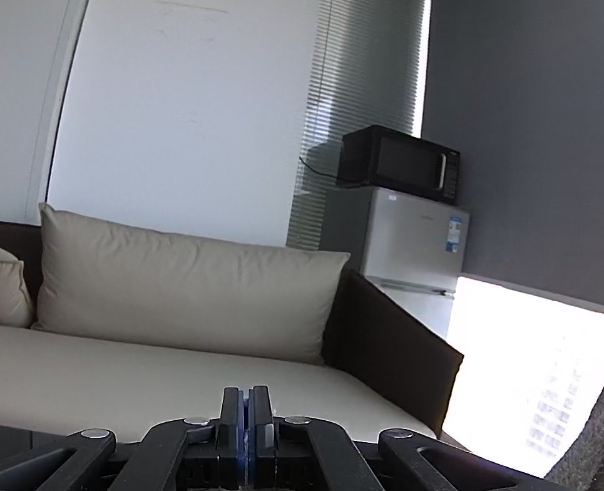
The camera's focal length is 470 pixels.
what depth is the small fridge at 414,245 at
1.78 m.

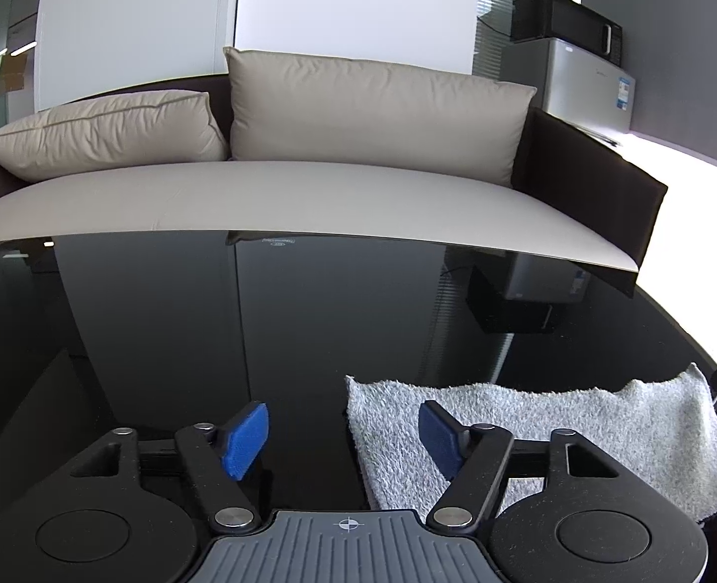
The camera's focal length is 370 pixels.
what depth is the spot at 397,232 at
0.54 m.

